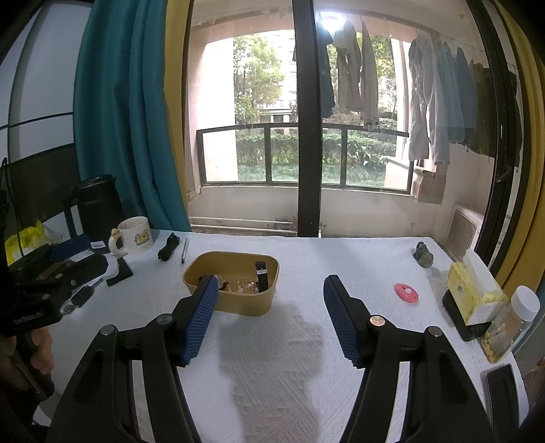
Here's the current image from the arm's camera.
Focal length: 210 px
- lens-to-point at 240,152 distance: 2.00m.
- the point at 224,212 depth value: 2.17m.
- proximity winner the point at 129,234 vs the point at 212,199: The point at 129,234.
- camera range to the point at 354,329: 0.07m.
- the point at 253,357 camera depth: 0.25m.
